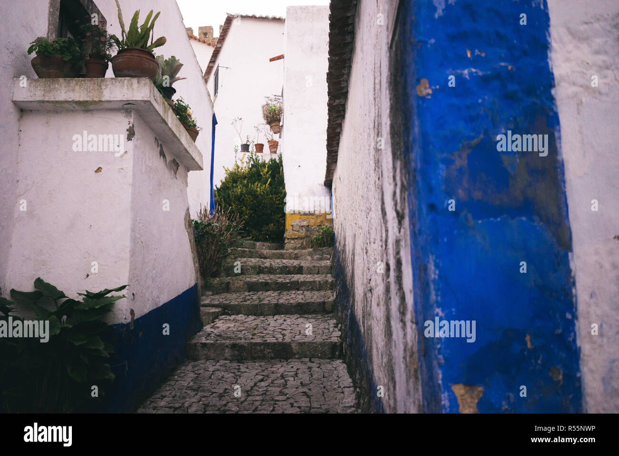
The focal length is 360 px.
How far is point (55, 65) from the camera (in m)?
2.605
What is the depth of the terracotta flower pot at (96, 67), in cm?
277.1
